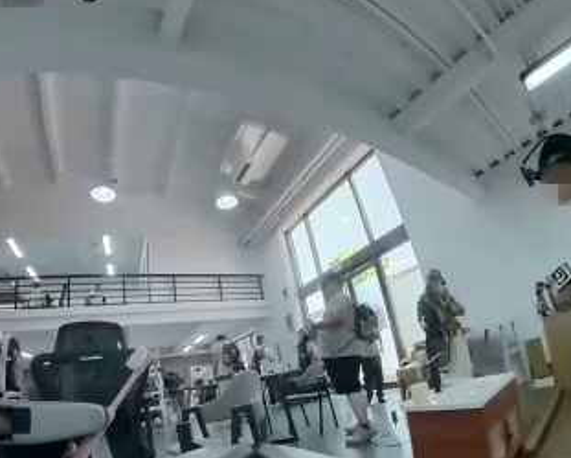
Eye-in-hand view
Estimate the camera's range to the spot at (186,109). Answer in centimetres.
Roughly 550.4 centimetres from the viewpoint.
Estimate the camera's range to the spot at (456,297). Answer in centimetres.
Roughly 350.9 centimetres from the viewpoint.
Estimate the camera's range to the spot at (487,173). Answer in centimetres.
Roughly 341.4 centimetres from the viewpoint.
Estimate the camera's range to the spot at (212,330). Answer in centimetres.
Roughly 713.6 centimetres from the viewpoint.
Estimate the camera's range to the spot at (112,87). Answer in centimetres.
Roughly 490.4 centimetres from the viewpoint.
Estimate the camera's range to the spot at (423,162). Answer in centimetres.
Roughly 263.9 centimetres from the viewpoint.
